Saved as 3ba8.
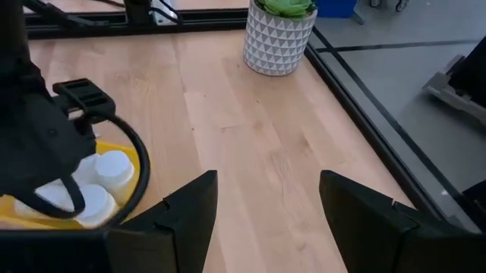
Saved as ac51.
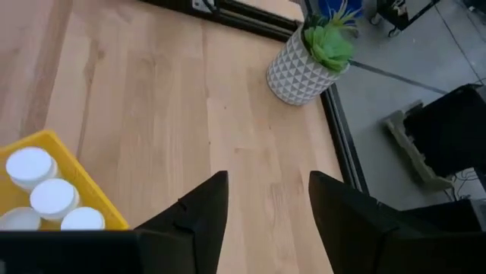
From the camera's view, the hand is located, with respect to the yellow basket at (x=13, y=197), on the right.
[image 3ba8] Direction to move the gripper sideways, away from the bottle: right.
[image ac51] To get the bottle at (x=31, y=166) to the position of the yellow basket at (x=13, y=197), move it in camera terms 50 mm to the left, 39 mm down and 35 mm forward.
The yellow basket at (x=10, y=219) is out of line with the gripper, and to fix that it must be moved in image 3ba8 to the right.
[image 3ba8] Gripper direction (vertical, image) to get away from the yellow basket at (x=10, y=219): up.
